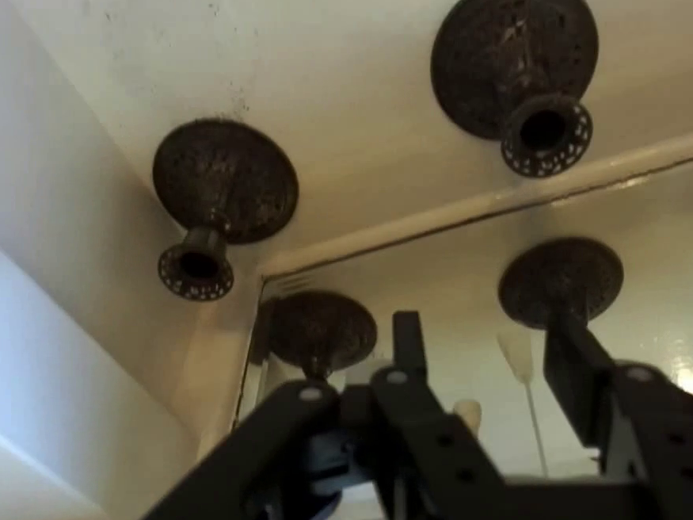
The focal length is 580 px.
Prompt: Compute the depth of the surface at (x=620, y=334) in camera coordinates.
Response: about 459 millimeters

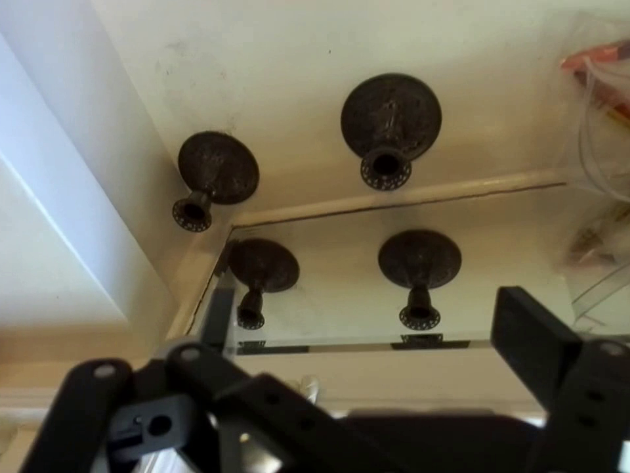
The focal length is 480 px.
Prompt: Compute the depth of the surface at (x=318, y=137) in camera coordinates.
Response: about 489 millimeters

